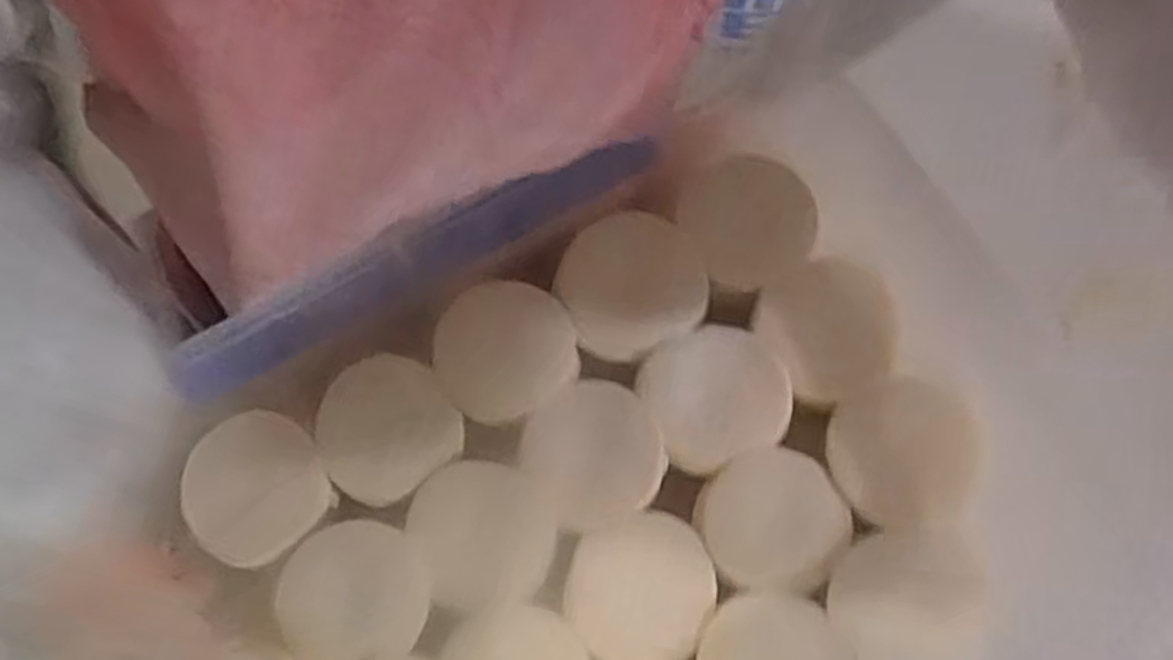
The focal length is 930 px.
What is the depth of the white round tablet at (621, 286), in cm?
45.1
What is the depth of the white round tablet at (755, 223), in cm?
45.4
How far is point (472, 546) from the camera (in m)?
0.427
